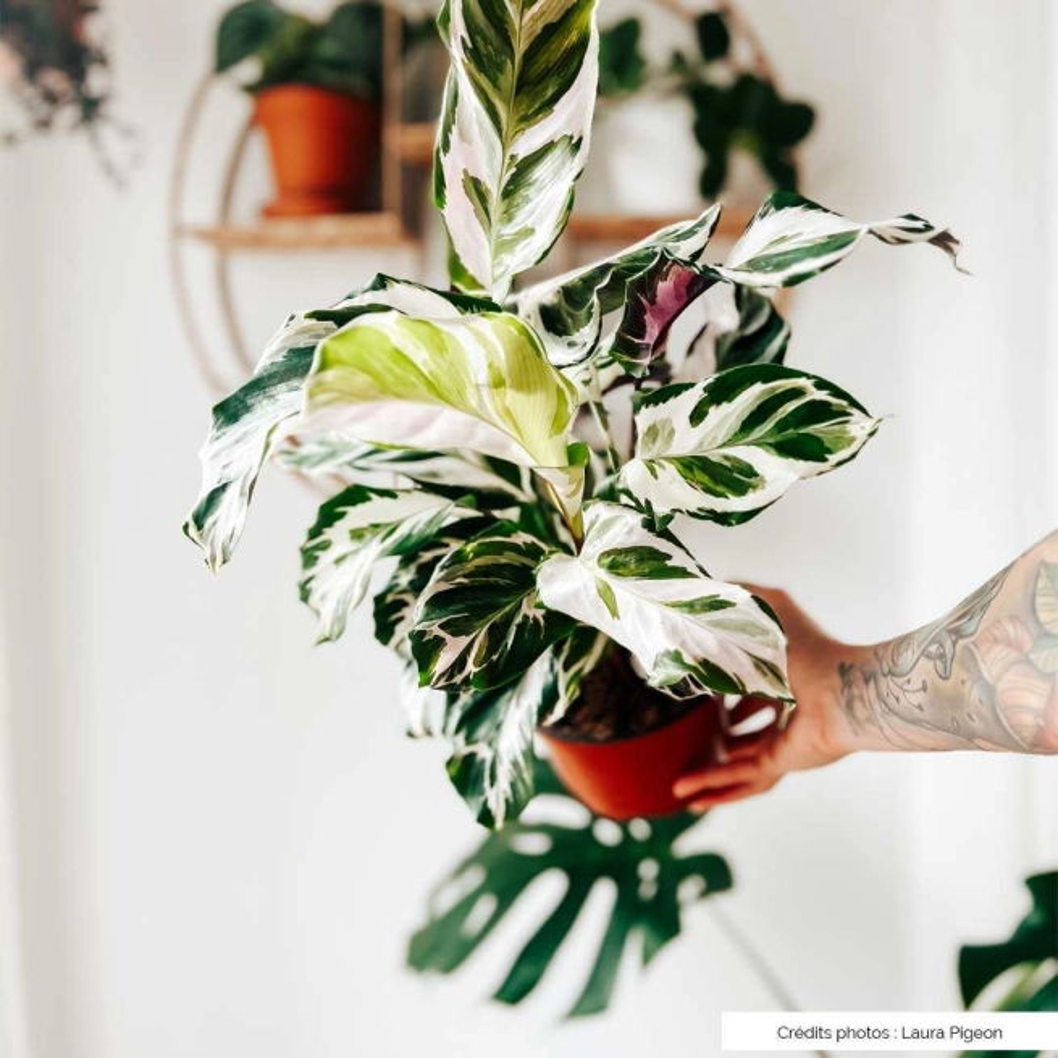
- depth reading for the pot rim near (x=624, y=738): 919 mm
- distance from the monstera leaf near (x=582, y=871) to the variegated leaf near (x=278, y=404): 623 mm
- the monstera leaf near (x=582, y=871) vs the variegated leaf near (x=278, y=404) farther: the monstera leaf
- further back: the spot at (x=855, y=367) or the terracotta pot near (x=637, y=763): the spot at (x=855, y=367)
